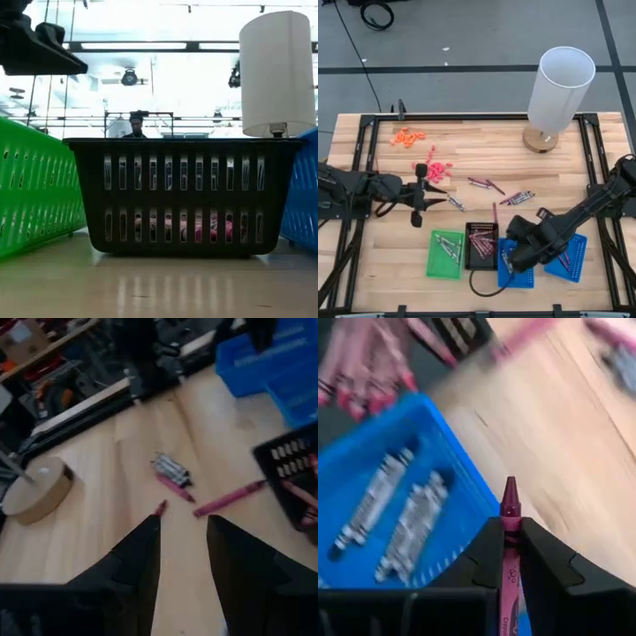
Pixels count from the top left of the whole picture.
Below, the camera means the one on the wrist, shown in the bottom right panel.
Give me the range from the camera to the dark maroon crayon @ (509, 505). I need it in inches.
4.0in

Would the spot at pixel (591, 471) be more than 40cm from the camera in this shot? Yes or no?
no

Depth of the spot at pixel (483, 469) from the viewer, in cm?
22.2cm

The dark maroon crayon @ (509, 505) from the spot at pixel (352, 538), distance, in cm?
15.6cm

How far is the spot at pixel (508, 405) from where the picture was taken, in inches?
8.6in

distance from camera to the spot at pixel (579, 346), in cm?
22.0cm

